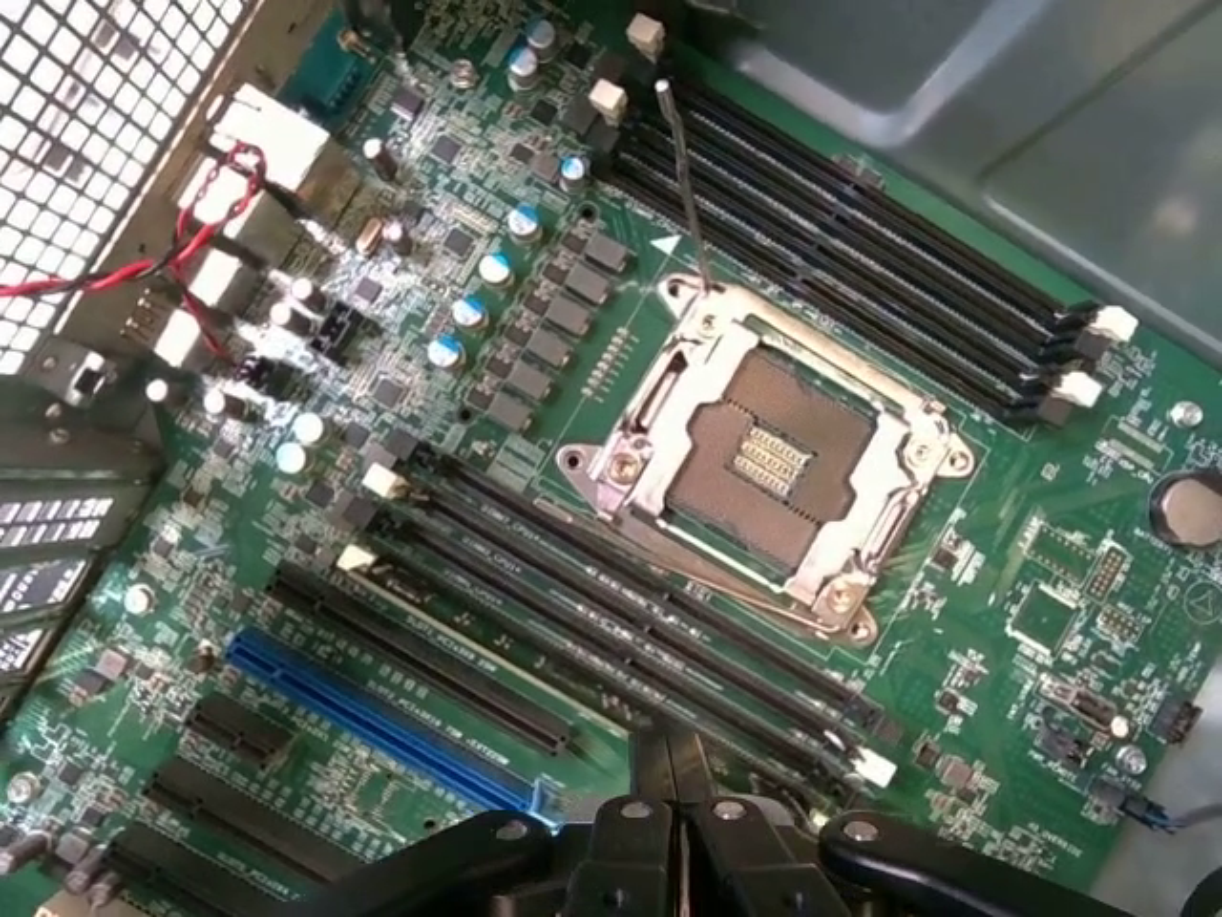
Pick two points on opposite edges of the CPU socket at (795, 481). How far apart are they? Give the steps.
Real span ≈ 8.4 cm
Edges: (638, 390), (899, 541)
Span in pixels = sqrt((899 - 638)^2 + (541 - 390)^2) = 302 px
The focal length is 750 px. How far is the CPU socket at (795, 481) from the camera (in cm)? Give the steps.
Depth = focal length * real span / span in pixels = 750 * 8.4 / 302 = 20.9 cm
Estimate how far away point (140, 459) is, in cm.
20.3
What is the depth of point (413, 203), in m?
0.211
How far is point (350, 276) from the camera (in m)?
0.210
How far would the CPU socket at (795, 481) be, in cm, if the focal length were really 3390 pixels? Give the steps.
Depth = focal length * real span / span in pixels = 3390 * 8.4 / 302 = 94.3 cm
